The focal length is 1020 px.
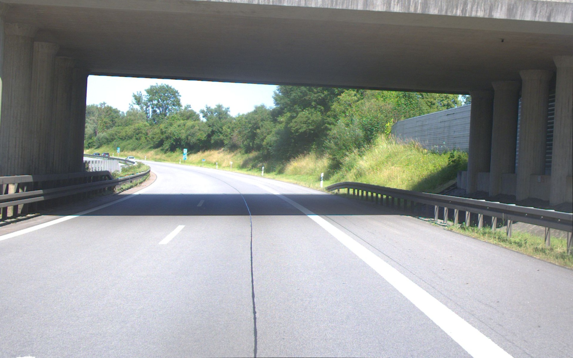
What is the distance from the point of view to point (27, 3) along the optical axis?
83.8 ft

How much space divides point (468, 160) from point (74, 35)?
23376 millimetres

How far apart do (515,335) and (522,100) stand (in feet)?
96.8

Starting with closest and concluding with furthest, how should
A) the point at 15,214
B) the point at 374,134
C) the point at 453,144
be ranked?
the point at 15,214, the point at 453,144, the point at 374,134

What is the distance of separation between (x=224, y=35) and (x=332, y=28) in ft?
12.7

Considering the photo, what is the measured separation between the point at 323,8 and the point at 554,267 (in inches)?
413

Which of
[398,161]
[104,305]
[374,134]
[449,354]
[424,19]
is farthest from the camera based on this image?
[374,134]

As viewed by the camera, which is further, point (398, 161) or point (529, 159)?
point (398, 161)

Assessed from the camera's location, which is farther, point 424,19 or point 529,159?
point 529,159

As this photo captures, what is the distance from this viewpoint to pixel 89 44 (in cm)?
3290

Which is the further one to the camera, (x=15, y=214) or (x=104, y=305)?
(x=15, y=214)

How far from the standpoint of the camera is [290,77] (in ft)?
131

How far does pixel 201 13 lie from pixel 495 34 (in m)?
7.69

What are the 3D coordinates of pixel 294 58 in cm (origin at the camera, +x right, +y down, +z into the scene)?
(34, -387, 3414)

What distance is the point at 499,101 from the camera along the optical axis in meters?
41.3

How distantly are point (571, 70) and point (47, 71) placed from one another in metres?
16.5

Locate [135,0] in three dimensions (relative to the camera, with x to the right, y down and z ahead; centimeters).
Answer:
(-361, -421, 2482)

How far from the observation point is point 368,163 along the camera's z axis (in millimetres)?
73876

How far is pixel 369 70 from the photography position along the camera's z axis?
3627 cm

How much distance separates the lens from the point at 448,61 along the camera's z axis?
108 ft

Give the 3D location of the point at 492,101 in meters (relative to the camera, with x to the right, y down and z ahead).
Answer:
(8.41, -2.96, 41.34)

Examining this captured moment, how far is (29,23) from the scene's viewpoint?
2905 centimetres

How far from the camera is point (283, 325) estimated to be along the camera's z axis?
32.3 ft
